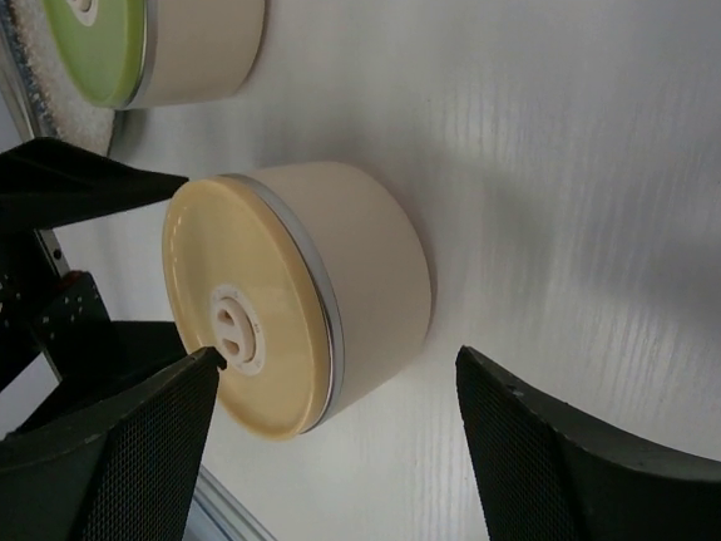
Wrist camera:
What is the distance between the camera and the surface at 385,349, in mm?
Around 198 mm.
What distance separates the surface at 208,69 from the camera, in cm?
Maybe 24 cm.
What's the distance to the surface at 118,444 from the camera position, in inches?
Roughly 3 in from the viewpoint.
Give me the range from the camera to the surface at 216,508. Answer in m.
0.49 m or so.
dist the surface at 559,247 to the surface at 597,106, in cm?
Best guess: 5 cm.
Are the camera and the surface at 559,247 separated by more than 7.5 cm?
yes
